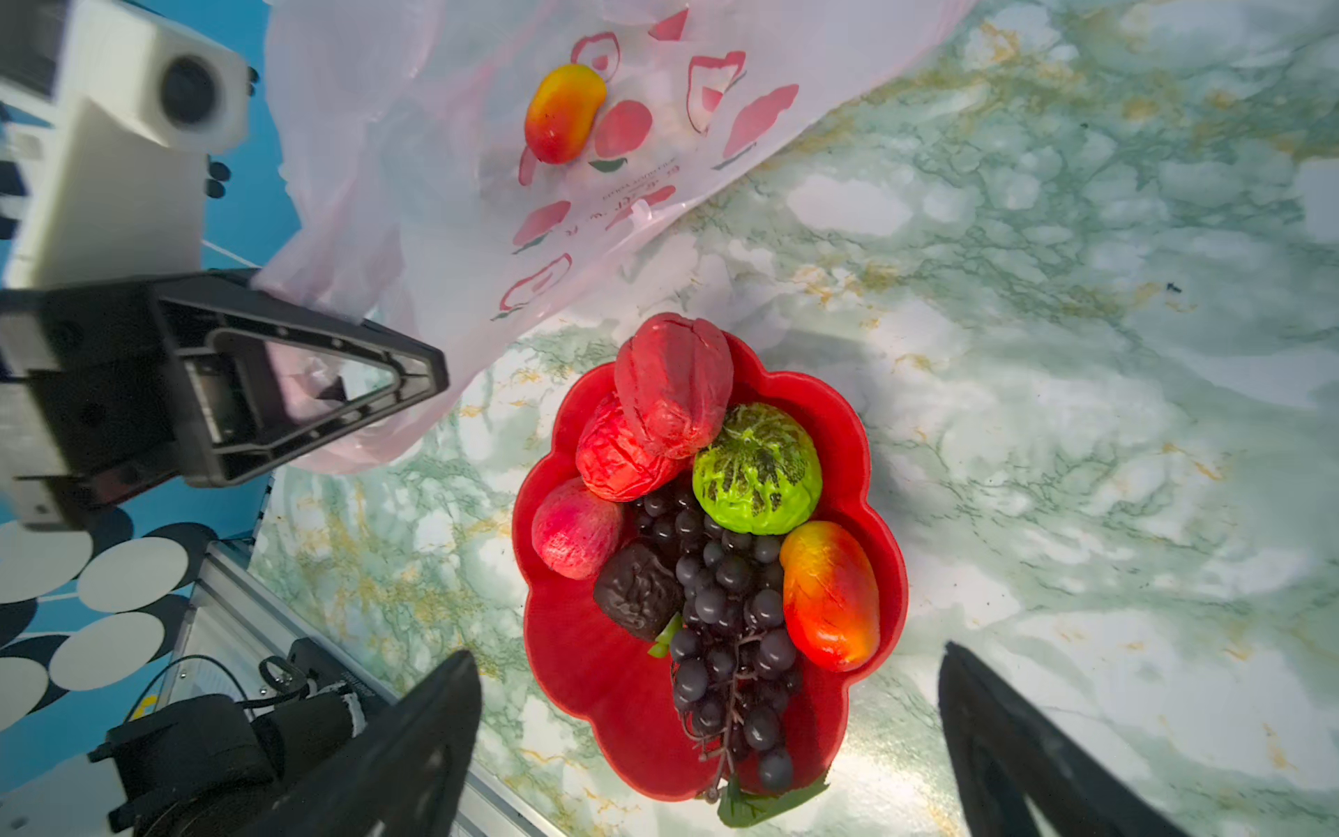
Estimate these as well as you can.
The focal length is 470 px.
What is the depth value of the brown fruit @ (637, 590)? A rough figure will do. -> 0.28 m.
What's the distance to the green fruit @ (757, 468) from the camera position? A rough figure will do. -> 0.24 m.
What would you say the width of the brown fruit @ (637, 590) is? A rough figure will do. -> 0.05 m.
